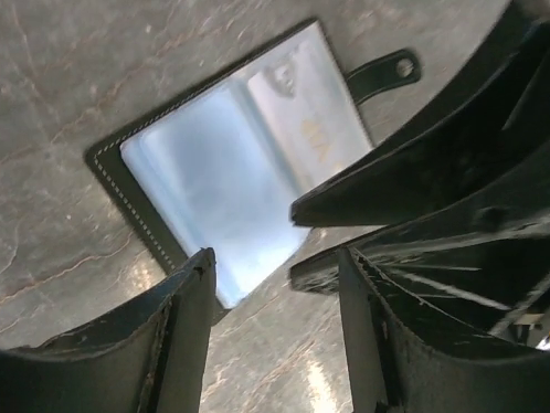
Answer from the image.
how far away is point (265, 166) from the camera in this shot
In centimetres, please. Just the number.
22.9
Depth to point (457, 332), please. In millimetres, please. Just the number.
78
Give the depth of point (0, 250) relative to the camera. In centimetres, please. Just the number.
16.7
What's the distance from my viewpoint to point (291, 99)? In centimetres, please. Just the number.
23.8
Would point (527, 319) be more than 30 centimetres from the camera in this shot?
No
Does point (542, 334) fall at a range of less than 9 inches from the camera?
No
